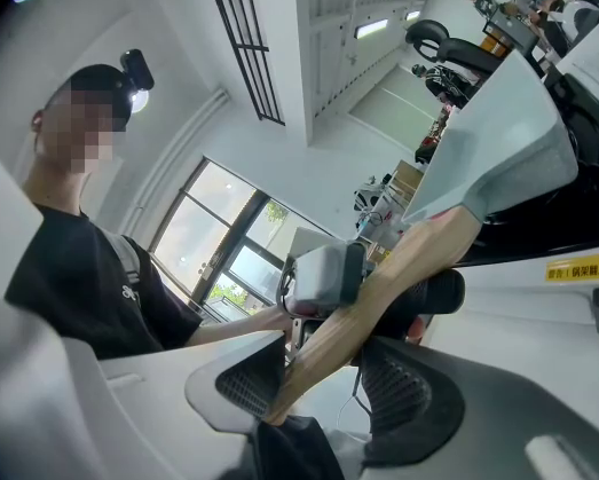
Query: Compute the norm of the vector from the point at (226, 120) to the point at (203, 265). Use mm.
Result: 3112
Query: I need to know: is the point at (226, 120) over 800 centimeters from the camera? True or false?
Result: false
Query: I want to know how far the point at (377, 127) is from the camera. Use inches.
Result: 115.8
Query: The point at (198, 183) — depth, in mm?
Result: 3504
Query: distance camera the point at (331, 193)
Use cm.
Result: 291.1
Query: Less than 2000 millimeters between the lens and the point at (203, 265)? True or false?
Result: false
